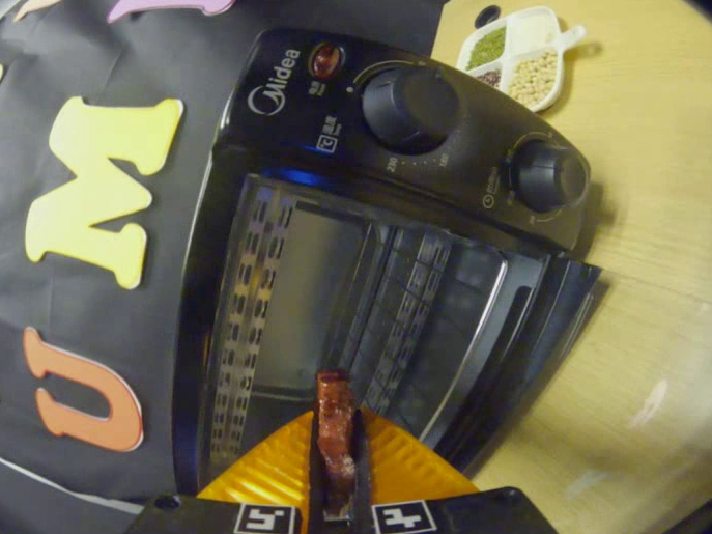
closer to camera (the surface at (164, 198) vs the surface at (563, 259))	The surface at (563, 259).
the surface at (420, 43) distance to camera	536 mm.
the surface at (144, 489) distance to camera	505 mm.
